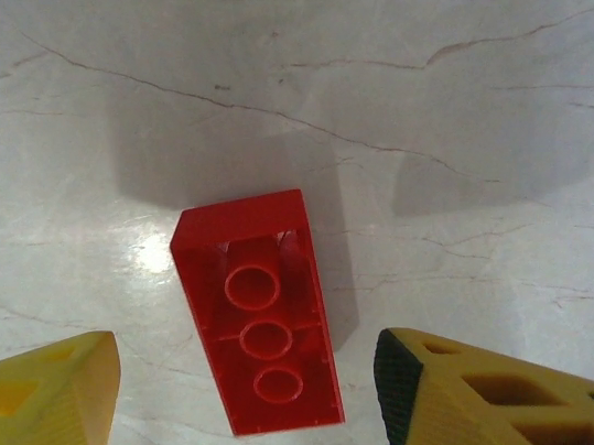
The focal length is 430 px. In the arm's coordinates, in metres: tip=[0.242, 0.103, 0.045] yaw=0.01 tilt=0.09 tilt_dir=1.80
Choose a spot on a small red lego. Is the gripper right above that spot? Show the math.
Small red lego: at (241, 252)
Spot straight below the gripper: (248, 314)
Offset right in the image ≈ -0.001 m
Offset up in the image ≈ 0.017 m
Image right, in the arm's axes = (cos(yaw), sin(yaw)) = (cos(0.01), sin(0.01)) = (1.000, 0.010)
Image up, in the arm's axes = (-sin(yaw), cos(yaw)) = (-0.010, 1.000)
Move = offset right × image right + offset up × image up = -0.001 × (1.000, 0.010) + 0.017 × (-0.010, 1.000) = (-0.001, 0.017) m
Target = tip + move = (0.242, 0.103) + (-0.001, 0.017) = (0.241, 0.120) m
Distance to move = √((-0.001)² + 0.017²) = 0.017 m
Lined up (within 0.02 m)? 0.017 < 0.02, so yes
